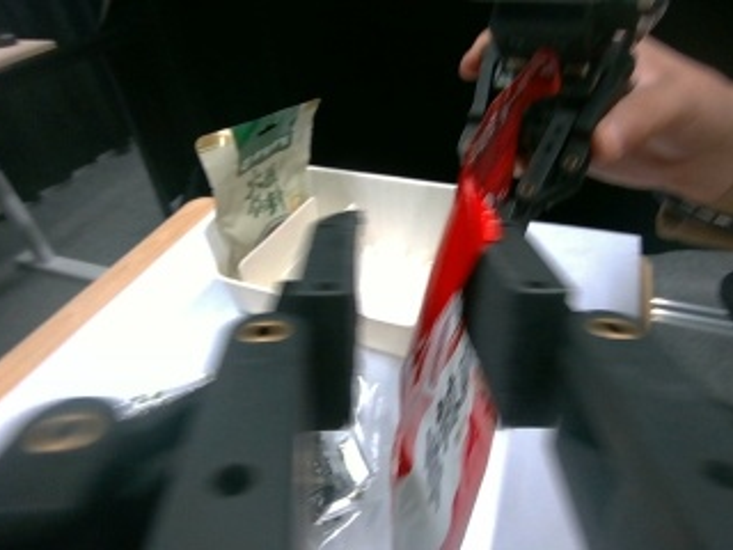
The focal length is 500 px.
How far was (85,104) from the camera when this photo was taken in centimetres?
227.0

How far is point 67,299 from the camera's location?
165.5cm

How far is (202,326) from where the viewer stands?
1.583 ft

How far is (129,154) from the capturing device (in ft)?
8.152

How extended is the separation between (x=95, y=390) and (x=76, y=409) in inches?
17.00

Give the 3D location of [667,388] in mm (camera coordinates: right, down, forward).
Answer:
(39, 15, 64)

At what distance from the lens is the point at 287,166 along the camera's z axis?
47.3 cm

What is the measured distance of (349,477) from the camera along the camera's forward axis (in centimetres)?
32.8

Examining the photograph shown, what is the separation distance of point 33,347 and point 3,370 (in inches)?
1.25

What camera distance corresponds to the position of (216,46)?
1.257 m

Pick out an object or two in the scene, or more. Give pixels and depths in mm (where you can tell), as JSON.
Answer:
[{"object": "packet", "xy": [445, 379]}, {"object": "white tray", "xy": [399, 216], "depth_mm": 486}, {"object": "green-and-beige pouch", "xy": [259, 173], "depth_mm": 445}]

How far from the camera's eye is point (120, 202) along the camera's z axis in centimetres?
211.1

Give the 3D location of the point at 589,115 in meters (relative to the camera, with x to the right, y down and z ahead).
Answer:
(0.101, -0.072, 0.220)

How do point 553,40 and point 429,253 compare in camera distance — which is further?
point 429,253

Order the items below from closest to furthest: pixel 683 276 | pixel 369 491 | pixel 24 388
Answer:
1. pixel 369 491
2. pixel 24 388
3. pixel 683 276

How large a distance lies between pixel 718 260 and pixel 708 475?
165.9cm

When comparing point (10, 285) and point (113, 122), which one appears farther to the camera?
point (113, 122)

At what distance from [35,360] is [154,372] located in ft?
0.462
